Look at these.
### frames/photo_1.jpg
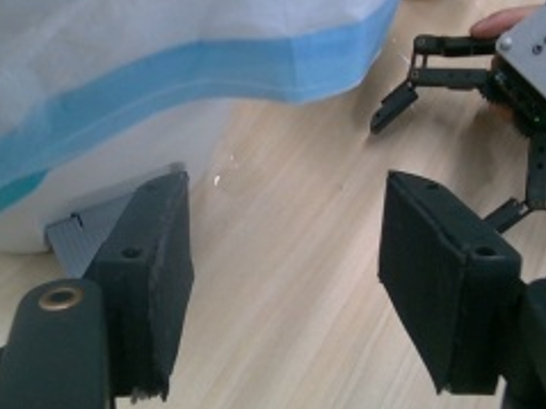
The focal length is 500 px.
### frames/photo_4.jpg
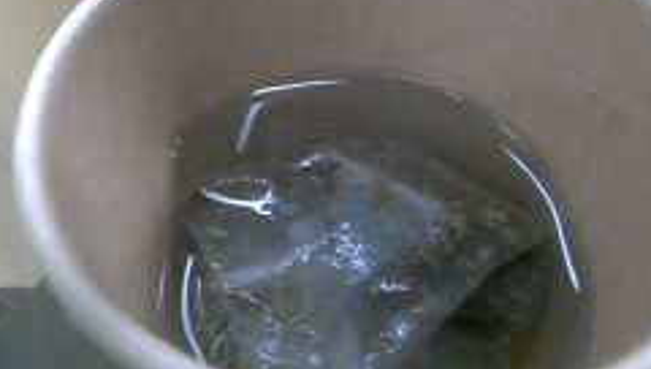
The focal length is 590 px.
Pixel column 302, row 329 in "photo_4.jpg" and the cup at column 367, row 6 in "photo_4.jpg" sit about 59 millimeters from each other.
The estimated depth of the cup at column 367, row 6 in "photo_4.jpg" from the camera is 107 millimeters.
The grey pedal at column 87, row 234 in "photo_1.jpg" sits 247 millimeters from the camera.
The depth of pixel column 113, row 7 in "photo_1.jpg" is 108 millimeters.
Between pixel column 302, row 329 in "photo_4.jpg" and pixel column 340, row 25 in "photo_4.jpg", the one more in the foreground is pixel column 302, row 329 in "photo_4.jpg".
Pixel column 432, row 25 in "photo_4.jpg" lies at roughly 107 millimeters from the camera.
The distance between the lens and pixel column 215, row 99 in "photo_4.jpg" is 105 millimeters.
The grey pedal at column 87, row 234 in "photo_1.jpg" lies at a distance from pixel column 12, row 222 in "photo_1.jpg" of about 37 millimeters.
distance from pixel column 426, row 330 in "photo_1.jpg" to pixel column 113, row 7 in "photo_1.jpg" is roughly 93 millimeters
